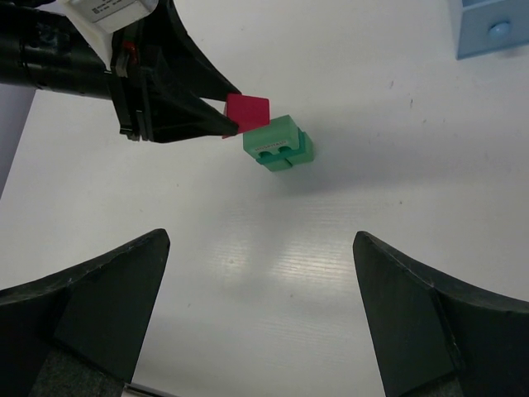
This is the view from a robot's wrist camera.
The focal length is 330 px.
how much do we shift the wrist sideways to center the fingers on the red block
(in inches) Answer: Close to 0.7in to the left.
how far forward must the claw go to be level with the red block
(in inches) Answer: About 7.1in along the axis.
